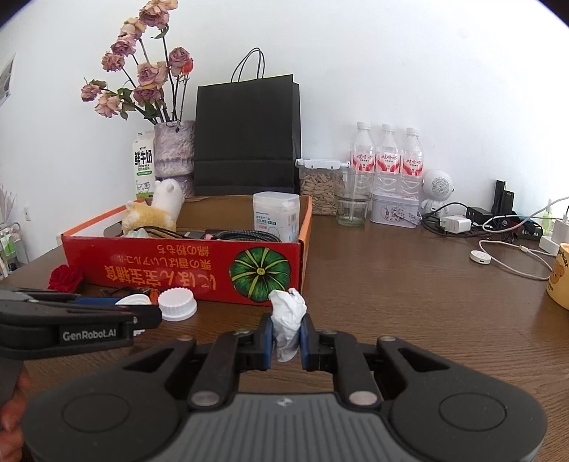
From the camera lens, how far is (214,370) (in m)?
0.064

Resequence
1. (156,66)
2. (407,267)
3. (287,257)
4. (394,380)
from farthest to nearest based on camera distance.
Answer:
(156,66)
(407,267)
(287,257)
(394,380)

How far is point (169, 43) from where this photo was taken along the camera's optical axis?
64.1 centimetres

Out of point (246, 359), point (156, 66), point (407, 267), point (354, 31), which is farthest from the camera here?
point (354, 31)

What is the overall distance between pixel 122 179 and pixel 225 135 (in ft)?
1.646

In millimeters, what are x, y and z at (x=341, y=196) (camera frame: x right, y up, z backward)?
(115, 71, -534)

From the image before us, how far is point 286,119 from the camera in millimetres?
550

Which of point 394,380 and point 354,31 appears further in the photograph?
point 354,31

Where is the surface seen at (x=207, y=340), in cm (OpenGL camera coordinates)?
(-6.7, -9.3, -21.0)

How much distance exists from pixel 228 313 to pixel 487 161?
744mm

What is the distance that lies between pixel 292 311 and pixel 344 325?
5.04 inches

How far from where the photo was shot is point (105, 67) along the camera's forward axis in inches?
19.71

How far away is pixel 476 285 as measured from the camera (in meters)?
0.292

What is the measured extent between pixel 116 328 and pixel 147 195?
68.6 cm

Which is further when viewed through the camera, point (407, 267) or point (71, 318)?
point (407, 267)

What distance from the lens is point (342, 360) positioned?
7.1 centimetres

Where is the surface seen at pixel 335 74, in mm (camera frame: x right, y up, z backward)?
(127, 405, -598)

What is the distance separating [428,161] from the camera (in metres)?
0.609

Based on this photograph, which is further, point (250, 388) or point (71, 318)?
point (250, 388)

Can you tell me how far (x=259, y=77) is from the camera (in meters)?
0.628

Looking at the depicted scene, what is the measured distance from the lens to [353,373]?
6.4 cm

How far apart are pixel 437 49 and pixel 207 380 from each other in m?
0.818

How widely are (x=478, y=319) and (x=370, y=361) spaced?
23.4 cm
